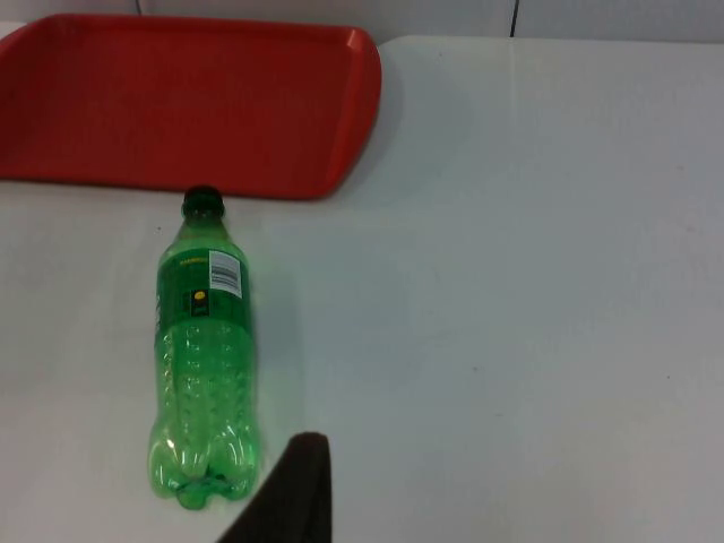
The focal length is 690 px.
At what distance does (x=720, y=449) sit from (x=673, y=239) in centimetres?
18.1

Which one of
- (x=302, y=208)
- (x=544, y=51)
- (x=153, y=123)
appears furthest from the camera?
(x=544, y=51)

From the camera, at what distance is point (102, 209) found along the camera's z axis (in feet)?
1.880

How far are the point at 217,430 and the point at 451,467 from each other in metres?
0.142

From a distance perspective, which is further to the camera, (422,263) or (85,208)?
(85,208)

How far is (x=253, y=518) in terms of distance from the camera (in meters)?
0.085

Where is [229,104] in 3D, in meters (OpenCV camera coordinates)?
(-0.125, -0.178, 0.658)

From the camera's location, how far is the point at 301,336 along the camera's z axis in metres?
0.485

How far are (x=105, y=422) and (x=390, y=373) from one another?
187 millimetres

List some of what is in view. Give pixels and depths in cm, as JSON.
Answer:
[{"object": "red tray", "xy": [182, 102], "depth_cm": 66.1}]

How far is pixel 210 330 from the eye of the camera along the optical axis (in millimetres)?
417

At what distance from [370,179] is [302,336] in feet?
0.572

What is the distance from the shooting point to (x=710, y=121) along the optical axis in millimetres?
634

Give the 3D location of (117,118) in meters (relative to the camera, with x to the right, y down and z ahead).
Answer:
(-0.227, -0.161, 0.646)

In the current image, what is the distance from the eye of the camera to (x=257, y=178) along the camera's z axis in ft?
1.932

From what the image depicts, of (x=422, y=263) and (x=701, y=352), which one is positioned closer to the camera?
(x=701, y=352)

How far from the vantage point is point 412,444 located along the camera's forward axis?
430mm

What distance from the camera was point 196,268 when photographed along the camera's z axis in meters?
0.447
